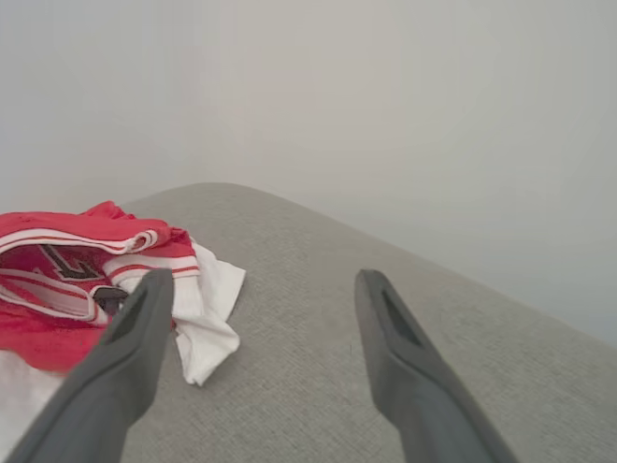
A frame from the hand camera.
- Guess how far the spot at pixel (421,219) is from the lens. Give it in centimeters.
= 60.9
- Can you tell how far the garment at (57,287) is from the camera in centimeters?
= 26.7
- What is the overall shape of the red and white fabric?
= An irregular, crumpled heap
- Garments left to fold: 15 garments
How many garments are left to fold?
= 15 garments
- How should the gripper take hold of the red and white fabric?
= Gently pinch a raised fold
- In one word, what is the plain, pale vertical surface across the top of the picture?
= Wall
